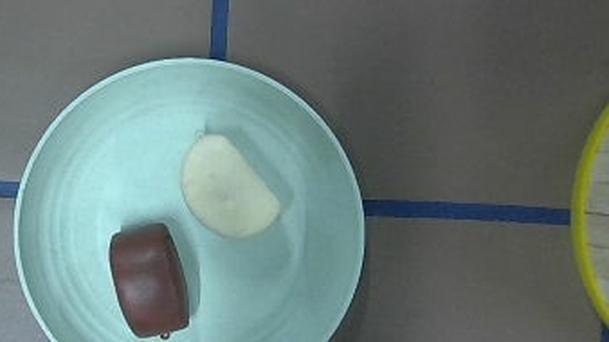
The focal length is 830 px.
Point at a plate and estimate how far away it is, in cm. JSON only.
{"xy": [107, 171], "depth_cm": 50.0}
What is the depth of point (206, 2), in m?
0.50
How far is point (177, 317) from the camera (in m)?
0.47
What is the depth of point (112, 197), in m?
0.50
